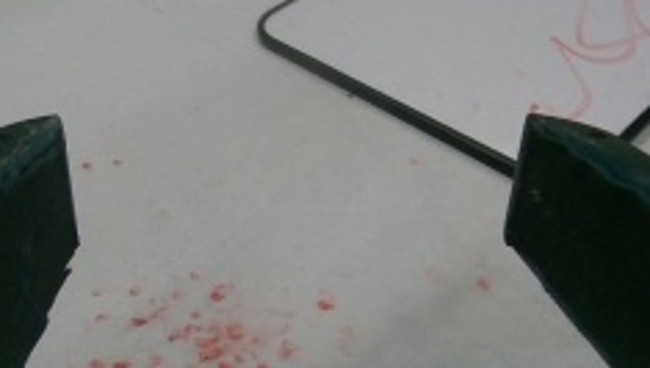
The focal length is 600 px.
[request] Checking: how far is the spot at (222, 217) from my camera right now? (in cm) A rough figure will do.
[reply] About 20 cm.
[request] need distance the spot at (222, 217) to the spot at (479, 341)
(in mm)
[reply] About 88 mm.
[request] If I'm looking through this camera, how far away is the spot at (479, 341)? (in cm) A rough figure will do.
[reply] About 16 cm.
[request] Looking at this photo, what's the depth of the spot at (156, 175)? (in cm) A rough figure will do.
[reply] About 22 cm.
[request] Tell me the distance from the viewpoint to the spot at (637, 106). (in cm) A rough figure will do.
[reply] About 22 cm.
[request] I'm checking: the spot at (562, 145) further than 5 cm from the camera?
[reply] Yes.
